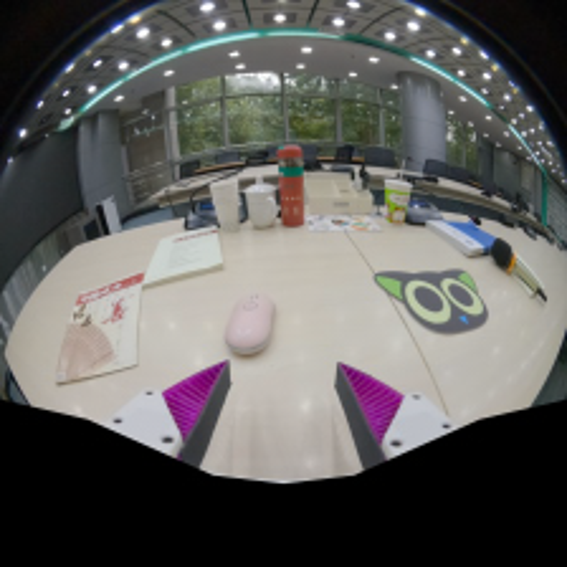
Q: Please tell me the depth of the point at [256, 120] as seen from the camera. Reply in plain English.
A: From where the picture was taken, the point at [256, 120] is about 13.1 ft away.
Q: From this vantage point, how far off is the point at [127, 211]? Reply in plain English.
A: The depth of the point at [127, 211] is 13.4 ft.
Q: Which one is closer to the lens, the point at [444, 170] or the point at [408, 135], in this image? Reply in plain English.
A: In this photo, of the point at [444, 170] and the point at [408, 135], the one closer to the camera is the point at [444, 170].
Q: Depth estimate for the point at [383, 261], please. Reply in plain English.
A: The point at [383, 261] lies at roughly 1.4 ft from the camera.
